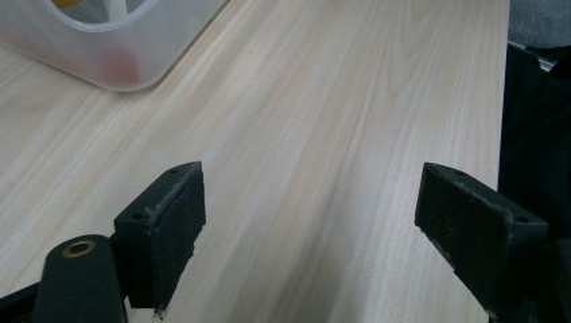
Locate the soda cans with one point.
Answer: I don't see the soda cans anywhere in the frame.
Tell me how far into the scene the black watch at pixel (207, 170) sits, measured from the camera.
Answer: This photo doesn't show any black watch.
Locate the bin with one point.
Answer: (101, 54)
